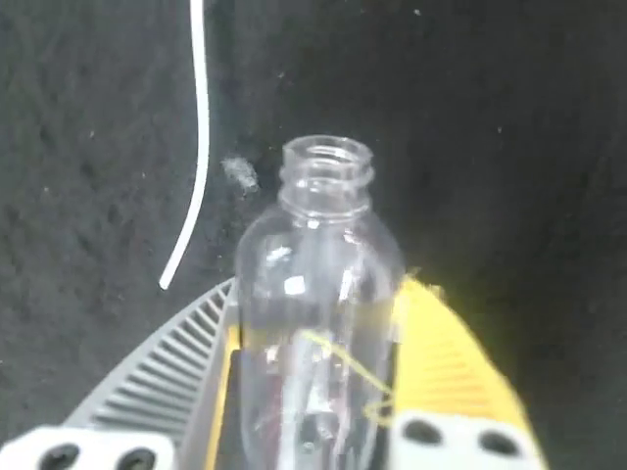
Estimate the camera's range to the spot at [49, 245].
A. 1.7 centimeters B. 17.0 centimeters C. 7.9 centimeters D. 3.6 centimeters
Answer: B
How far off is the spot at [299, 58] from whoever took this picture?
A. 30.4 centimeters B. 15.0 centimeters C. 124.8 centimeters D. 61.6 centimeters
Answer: B
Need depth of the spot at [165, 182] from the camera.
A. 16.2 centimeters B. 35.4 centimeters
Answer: A
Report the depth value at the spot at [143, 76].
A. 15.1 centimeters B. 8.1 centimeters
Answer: A
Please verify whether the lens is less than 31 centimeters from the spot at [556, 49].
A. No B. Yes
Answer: B
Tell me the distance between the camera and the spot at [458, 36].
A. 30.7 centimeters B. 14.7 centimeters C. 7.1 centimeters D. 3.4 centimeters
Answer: B
